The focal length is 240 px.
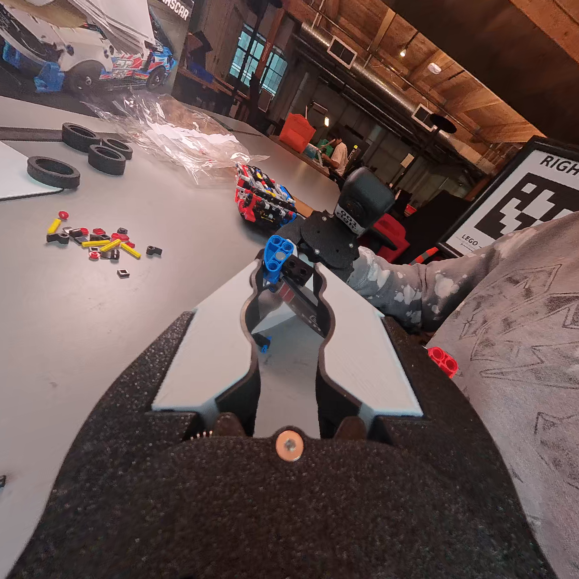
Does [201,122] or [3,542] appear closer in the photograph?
[3,542]

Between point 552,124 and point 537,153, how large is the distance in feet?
14.497

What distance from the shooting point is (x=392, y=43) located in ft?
15.806

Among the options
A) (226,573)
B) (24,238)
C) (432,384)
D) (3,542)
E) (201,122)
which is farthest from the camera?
(201,122)

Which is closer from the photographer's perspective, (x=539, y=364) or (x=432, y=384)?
(x=432, y=384)

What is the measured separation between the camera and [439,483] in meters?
0.046

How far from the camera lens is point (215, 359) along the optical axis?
0.076 metres

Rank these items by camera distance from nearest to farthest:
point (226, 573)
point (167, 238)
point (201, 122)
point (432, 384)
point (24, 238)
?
point (226, 573), point (432, 384), point (24, 238), point (167, 238), point (201, 122)

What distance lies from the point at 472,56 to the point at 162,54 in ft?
14.279

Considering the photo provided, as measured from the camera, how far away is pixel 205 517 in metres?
0.042

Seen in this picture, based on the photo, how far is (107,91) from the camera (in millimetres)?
464

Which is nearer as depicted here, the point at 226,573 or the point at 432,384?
the point at 226,573

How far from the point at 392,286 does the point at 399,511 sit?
38.9cm

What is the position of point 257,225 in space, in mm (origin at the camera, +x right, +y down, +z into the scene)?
(-65, -128, 489)

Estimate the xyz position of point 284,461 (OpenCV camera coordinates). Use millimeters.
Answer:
(-1, 37, 52)

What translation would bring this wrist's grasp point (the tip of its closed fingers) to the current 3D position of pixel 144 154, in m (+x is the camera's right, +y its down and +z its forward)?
(-0.280, -0.247, 0.317)

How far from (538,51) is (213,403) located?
15.752 ft

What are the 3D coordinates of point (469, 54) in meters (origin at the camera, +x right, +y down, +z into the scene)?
(2.255, -2.943, 3.046)

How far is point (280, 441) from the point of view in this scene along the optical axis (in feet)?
0.172

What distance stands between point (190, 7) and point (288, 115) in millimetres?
2337

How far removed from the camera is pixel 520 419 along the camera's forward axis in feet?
0.673

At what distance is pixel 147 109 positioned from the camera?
496 millimetres

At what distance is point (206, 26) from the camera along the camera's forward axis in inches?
155.04

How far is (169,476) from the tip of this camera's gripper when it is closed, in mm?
120

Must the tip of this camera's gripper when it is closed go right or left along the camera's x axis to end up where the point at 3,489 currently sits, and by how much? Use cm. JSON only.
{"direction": "left", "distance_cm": 13.0}

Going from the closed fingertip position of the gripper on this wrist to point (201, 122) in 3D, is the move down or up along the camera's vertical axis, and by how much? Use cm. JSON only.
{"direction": "up", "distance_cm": 40.7}

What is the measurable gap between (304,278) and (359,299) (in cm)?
4.0
